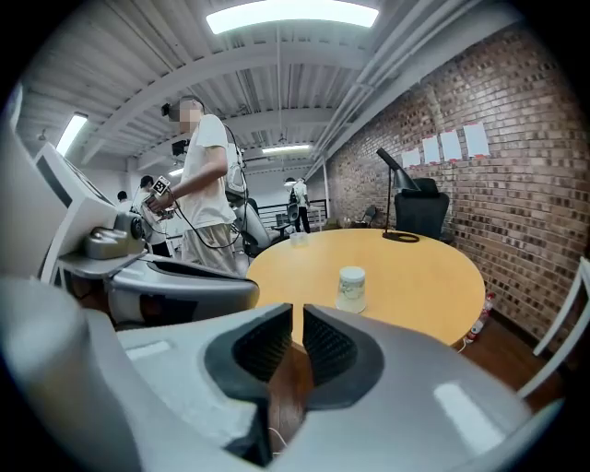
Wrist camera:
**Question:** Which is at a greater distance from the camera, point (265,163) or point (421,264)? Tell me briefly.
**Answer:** Given point (265,163) and point (421,264), the farther one from the lens is point (265,163).

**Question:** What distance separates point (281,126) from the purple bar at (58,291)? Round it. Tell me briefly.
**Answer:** This image doesn't seem to have a purple bar in it.

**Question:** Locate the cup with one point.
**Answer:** (350,287)

